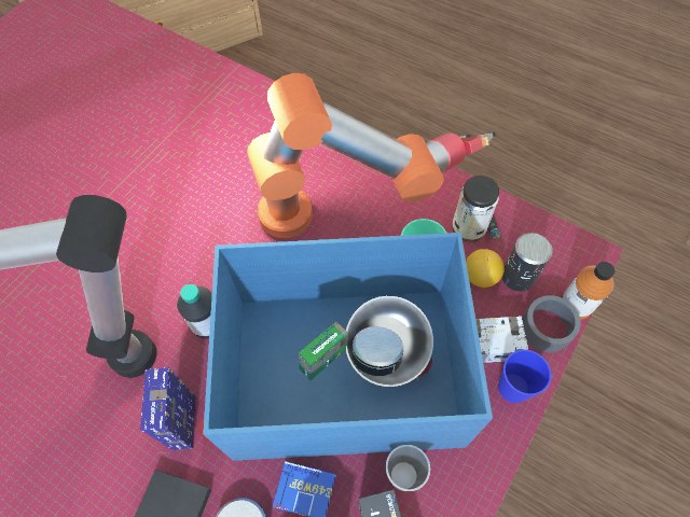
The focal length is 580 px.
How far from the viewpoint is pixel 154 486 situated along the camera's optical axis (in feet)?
3.11

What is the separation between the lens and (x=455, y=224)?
116.3cm

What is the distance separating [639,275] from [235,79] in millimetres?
1479

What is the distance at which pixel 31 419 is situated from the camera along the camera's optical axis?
3.370 ft

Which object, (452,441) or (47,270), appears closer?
(452,441)

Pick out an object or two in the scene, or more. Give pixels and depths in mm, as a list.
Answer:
- cup (408, 467): 974 mm
- can (526, 261): 1026 mm
- bowl (402, 325): 1016 mm

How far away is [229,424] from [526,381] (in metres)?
0.53

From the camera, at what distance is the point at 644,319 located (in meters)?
1.90

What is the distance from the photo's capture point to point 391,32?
100.58 inches

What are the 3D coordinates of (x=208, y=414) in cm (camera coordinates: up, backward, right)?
(-21.8, -80.7, -19.1)

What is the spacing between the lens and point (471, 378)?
2.909 ft

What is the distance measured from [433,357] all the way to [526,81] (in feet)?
5.67

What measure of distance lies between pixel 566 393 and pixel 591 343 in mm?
197

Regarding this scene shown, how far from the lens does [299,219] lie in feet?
3.86

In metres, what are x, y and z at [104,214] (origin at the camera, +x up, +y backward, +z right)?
(0.050, -0.663, -0.277)

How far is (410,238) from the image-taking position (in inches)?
36.85

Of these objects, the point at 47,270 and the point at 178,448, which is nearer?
the point at 178,448
